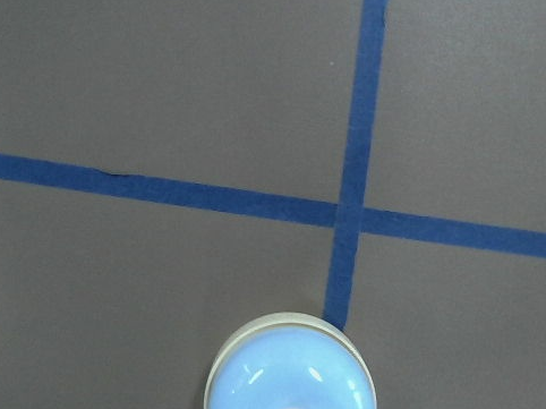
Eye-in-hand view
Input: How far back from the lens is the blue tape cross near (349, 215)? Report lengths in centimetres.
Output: 20.9
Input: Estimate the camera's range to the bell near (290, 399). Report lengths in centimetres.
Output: 17.0
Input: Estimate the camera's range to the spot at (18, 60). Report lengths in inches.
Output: 8.2
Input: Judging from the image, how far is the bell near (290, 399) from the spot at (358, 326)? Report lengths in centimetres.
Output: 4.9
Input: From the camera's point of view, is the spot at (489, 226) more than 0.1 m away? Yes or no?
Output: yes
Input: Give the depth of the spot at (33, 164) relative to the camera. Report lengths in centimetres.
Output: 20.7
